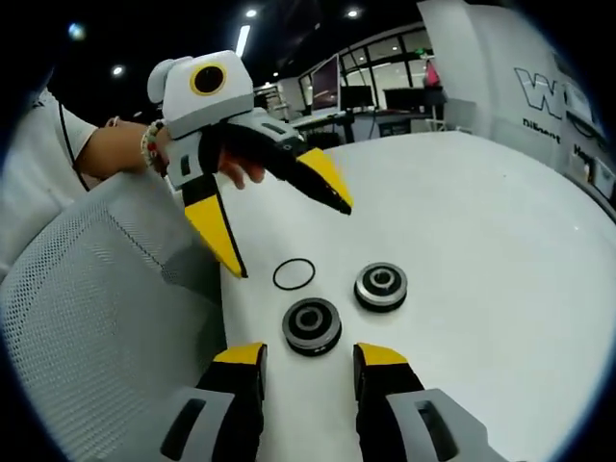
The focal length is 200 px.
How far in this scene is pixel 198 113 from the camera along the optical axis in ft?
0.366

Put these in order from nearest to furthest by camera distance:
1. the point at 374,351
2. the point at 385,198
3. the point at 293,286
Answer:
the point at 374,351
the point at 293,286
the point at 385,198

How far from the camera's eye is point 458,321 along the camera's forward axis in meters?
0.123

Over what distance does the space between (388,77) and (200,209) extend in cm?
426.6

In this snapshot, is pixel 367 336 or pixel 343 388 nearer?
pixel 343 388

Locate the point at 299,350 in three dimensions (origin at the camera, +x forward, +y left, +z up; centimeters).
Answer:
(13.3, 0.8, -7.8)

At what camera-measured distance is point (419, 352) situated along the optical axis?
0.116m

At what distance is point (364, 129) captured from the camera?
1783mm

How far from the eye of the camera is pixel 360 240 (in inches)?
8.89

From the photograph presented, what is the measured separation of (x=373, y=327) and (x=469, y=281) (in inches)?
4.12

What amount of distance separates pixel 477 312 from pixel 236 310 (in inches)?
8.72

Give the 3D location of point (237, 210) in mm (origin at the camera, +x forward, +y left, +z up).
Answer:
(370, 141, 63)

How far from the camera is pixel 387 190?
310 millimetres

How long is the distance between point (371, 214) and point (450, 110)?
239.0cm

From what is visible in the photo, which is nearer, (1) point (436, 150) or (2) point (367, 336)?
(2) point (367, 336)

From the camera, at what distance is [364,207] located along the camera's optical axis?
0.279 m

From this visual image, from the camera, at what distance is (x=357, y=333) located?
0.466 feet
